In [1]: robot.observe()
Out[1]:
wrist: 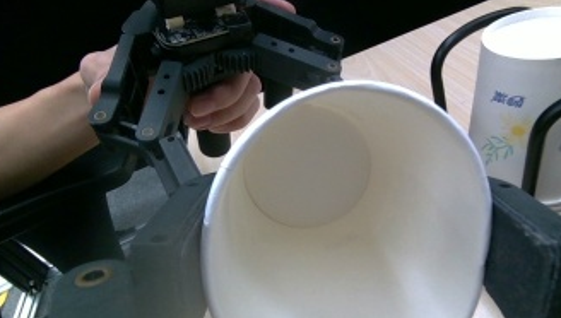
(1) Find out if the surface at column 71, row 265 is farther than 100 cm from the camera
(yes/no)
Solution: no
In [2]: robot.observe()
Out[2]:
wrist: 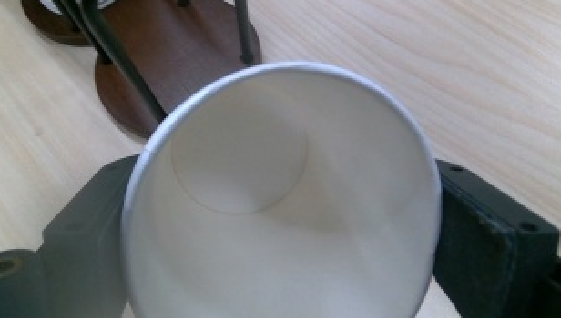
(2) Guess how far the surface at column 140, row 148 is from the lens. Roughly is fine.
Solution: 24 cm
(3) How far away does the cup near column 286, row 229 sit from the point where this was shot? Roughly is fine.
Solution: 13 cm
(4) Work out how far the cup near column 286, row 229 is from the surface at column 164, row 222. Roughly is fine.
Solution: 5 cm
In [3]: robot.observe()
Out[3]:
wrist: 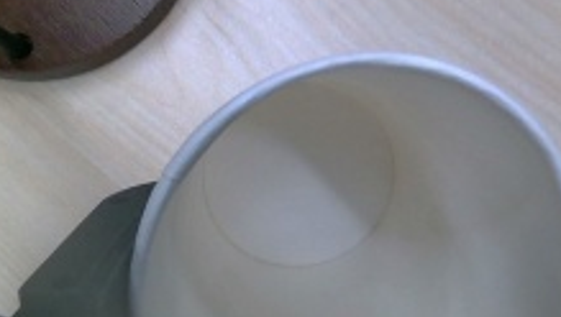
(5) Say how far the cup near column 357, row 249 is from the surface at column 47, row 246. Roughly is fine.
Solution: 10 cm
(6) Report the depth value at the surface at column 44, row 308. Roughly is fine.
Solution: 6 cm
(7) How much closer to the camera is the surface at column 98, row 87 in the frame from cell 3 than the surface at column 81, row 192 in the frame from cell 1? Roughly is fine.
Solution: 19 cm
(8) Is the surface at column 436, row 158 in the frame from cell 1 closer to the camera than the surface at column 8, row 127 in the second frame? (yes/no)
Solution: yes
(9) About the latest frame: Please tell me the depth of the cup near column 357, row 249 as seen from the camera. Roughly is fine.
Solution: 15 cm
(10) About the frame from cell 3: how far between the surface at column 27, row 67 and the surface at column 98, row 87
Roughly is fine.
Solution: 2 cm
